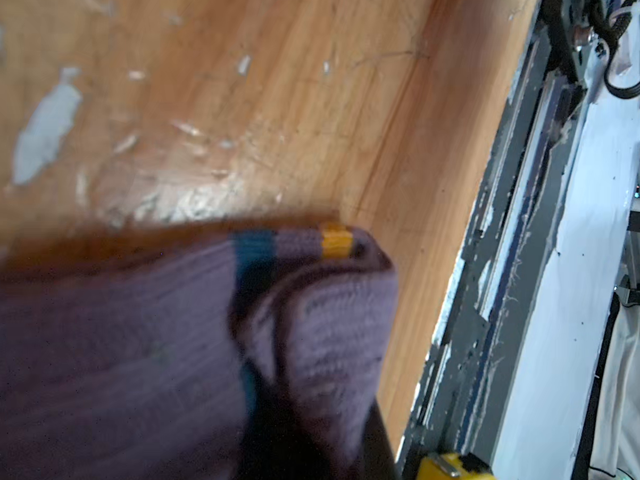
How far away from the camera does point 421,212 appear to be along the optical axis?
0.124m

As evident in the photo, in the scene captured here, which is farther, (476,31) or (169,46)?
(476,31)

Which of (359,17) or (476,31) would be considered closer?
(359,17)

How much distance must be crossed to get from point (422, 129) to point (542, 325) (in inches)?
8.60

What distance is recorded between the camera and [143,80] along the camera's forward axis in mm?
60

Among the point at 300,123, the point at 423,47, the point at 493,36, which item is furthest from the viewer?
the point at 493,36

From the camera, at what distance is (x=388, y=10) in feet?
0.306

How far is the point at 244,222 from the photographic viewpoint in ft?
0.257

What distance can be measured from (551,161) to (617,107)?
19.8 centimetres

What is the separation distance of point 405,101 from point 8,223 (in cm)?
9.6

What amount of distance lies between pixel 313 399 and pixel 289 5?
77 millimetres

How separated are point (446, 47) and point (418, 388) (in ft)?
0.411

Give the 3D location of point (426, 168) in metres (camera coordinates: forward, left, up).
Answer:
(0.121, -0.037, 0.024)

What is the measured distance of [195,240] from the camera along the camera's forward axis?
72mm

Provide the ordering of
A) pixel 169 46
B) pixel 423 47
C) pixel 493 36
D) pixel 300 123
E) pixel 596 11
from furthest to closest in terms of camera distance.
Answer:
pixel 596 11 → pixel 493 36 → pixel 423 47 → pixel 300 123 → pixel 169 46

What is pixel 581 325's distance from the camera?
37.2cm

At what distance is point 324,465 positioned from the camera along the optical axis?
7.3 cm

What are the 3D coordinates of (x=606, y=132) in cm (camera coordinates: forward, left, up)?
(30.2, -25.8, 9.1)

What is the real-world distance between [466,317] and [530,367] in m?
0.123

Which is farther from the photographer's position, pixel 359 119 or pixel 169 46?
pixel 359 119

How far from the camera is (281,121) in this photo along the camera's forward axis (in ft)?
0.258

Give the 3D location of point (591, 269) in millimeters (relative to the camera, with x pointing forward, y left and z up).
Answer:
(356, -279, -27)

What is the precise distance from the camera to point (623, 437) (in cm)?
62.9
